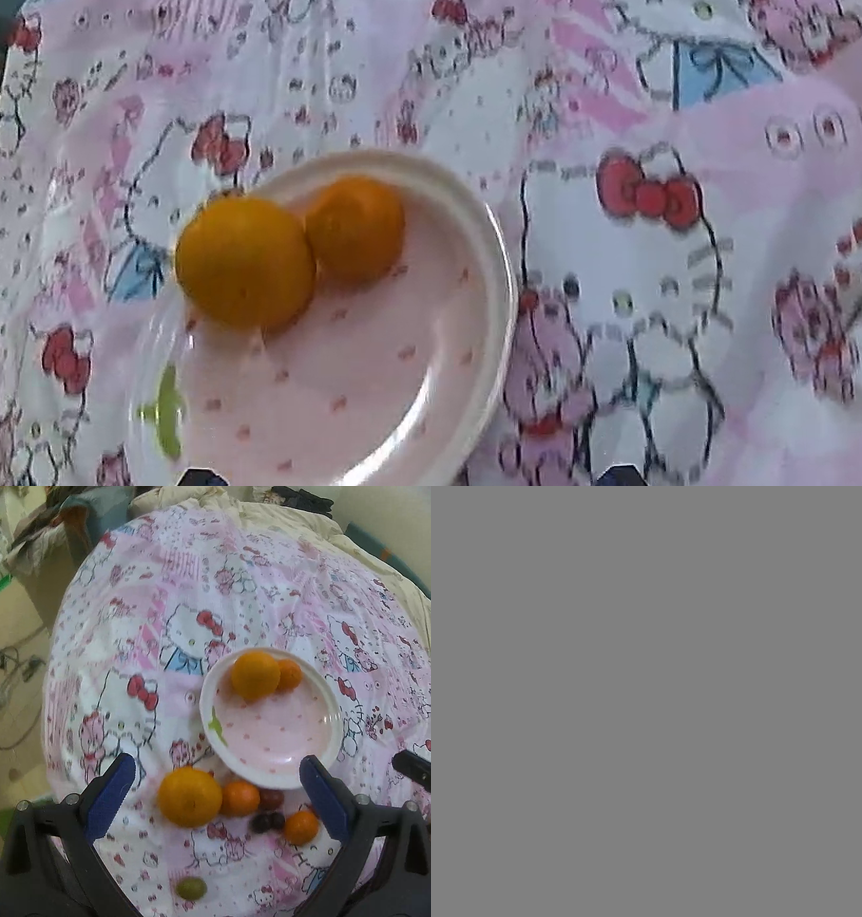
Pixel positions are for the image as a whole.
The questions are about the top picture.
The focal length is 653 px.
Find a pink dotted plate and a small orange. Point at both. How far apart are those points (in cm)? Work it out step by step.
Pink dotted plate: at (354, 397), depth ≈ 27.1 cm
Small orange: at (354, 228), depth ≈ 27.2 cm
Difference across the image ≈ 7.1 cm
Depth difference = 27.2 − 27.1 = 0.1 cm
Straight-line distance = √(difference across the image² + depth difference²) = √(7.1² + 0.1²) = 7.1 cm
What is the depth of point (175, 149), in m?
0.392
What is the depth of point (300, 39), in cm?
37.5
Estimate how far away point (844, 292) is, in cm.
19.2
